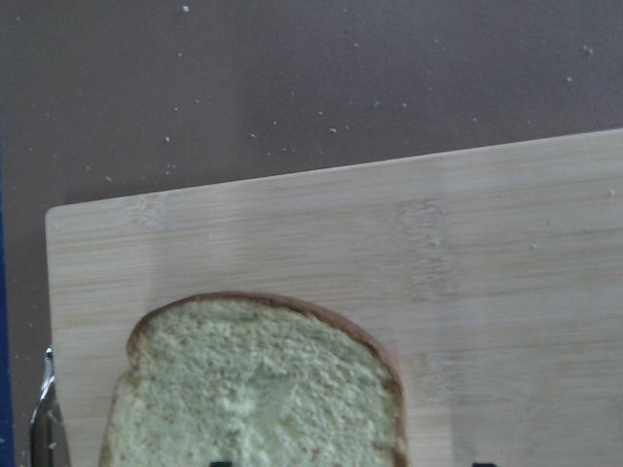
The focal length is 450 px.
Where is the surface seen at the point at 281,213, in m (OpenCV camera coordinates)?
(-0.013, -0.008, 0.182)

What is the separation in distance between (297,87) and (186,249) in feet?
0.28

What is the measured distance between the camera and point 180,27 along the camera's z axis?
212mm

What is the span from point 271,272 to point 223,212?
0.03 m

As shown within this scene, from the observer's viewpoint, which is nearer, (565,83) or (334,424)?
(334,424)

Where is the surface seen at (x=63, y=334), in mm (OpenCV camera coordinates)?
(-108, 45, 196)

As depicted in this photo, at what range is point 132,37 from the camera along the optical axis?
216 millimetres

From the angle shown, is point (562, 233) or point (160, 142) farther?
point (160, 142)

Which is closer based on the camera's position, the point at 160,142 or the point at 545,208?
the point at 545,208

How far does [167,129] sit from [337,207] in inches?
3.61

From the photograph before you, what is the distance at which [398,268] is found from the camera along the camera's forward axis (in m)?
0.17

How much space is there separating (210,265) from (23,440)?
5.14 inches

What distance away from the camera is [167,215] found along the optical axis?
191 millimetres

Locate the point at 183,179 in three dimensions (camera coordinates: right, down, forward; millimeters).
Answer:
(-59, -24, 207)

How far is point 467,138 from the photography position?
0.608ft

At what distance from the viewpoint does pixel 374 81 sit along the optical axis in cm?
19.4

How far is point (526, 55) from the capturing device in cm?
18.3

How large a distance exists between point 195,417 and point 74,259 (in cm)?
9.0

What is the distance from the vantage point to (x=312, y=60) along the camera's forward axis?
199 mm

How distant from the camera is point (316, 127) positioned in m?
0.20

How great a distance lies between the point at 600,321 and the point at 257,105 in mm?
161
